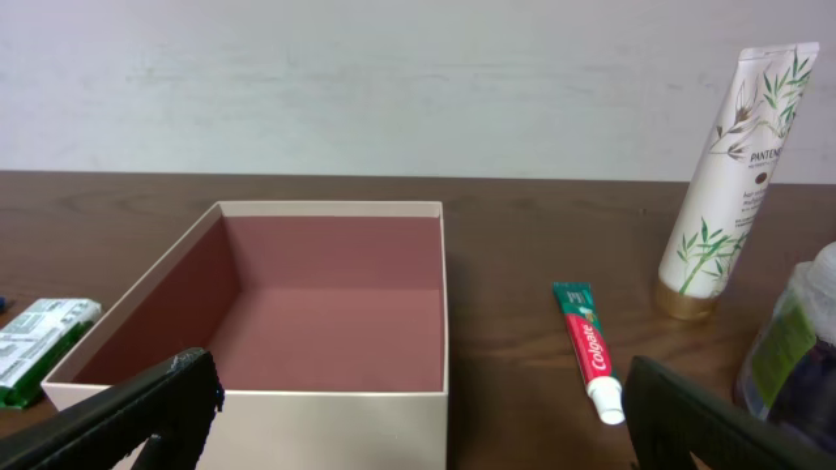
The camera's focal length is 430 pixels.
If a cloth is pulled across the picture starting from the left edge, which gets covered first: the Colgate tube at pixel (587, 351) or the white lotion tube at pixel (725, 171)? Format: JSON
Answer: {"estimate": "the Colgate tube"}
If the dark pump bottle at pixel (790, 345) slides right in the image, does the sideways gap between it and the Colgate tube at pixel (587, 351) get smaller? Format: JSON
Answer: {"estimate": "no"}
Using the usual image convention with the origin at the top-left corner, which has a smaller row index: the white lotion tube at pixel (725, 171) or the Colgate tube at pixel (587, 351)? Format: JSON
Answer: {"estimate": "the white lotion tube"}
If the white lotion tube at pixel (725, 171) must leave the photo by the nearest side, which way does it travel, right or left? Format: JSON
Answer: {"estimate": "right"}
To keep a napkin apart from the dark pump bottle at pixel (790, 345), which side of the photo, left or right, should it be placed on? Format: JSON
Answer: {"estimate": "left"}
